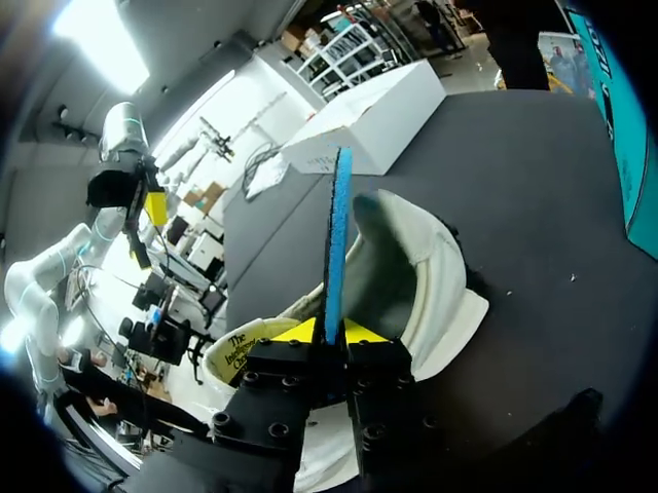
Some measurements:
The camera is separated from the surface at 375,266 by 0.13 m.
In terms of distance to the camera, between the surface at 378,280 and the surface at 171,376 the larger belongs to the surface at 171,376.
The range from the camera to the surface at 348,66 is 3.19 m.
Seen from the camera, the surface at 380,319 lies at a depth of 0.14 m.
Checking the surface at 266,312 against the surface at 160,177, the one with less depth is the surface at 266,312.
Measured in 3D, the distance from the surface at 375,266 to the surface at 266,312 is 0.26 m.
Going straight from the surface at 171,376 to the surface at 380,319 covers 4.43 m.
